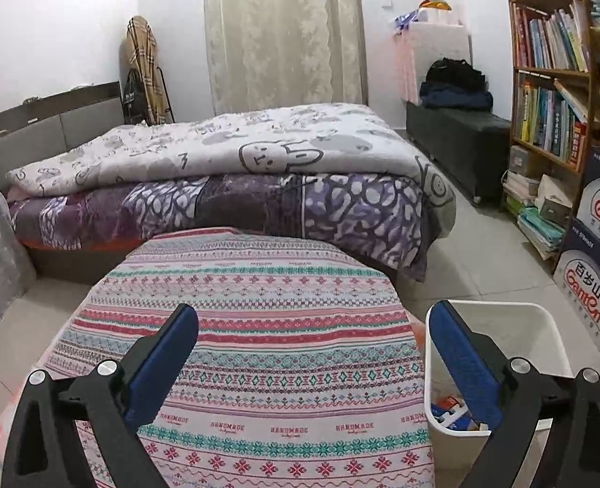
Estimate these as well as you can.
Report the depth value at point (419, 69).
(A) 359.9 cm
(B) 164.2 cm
B
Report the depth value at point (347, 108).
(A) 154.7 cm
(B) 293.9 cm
A
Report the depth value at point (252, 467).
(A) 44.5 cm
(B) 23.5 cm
B
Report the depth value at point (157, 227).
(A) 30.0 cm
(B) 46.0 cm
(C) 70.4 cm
C
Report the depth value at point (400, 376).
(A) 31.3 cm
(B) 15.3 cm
A
